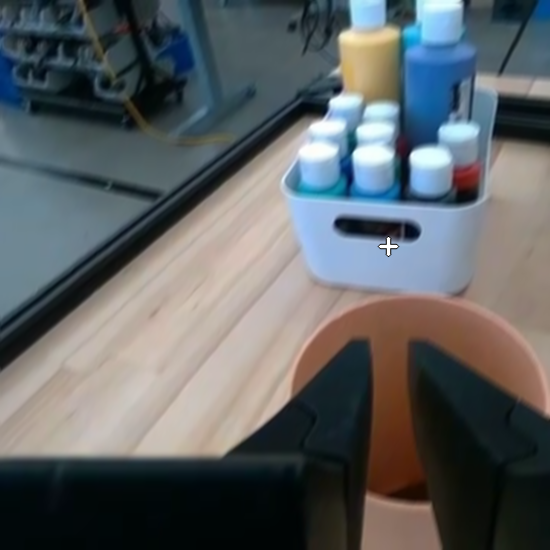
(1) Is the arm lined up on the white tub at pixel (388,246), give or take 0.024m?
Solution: no
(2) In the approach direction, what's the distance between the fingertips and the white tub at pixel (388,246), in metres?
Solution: Around 0.221m forward.
